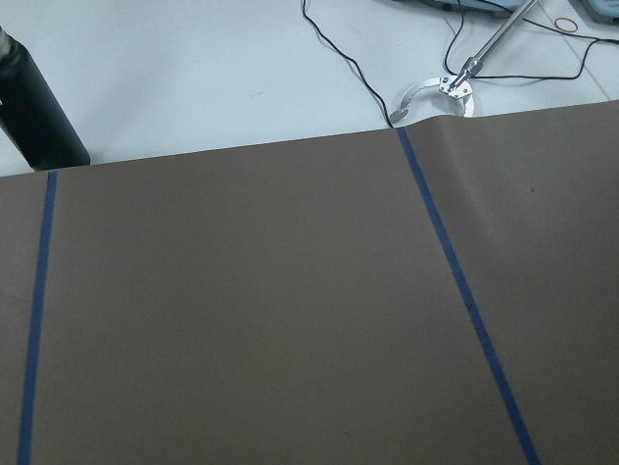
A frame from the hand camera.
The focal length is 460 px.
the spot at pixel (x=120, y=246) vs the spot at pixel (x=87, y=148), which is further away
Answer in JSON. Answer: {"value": "spot at pixel (x=87, y=148)"}
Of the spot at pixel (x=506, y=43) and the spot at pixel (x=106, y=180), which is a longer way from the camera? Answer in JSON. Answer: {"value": "spot at pixel (x=506, y=43)"}
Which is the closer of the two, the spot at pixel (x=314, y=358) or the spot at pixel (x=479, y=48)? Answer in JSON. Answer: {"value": "spot at pixel (x=314, y=358)"}
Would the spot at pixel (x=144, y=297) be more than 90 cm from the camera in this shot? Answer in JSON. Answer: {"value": false}
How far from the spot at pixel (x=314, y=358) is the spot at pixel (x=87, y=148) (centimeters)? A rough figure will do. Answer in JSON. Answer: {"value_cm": 47}
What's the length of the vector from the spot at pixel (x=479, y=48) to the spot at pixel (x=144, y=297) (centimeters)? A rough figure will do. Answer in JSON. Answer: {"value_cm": 69}
